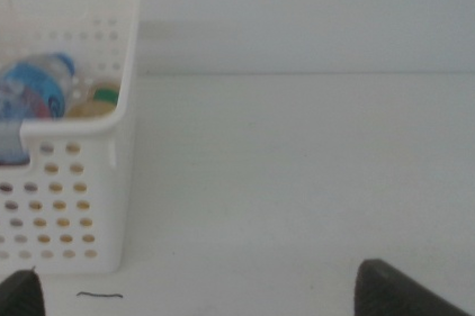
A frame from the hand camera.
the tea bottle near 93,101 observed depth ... 46.7 centimeters
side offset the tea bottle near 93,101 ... 8.5 centimeters to the left
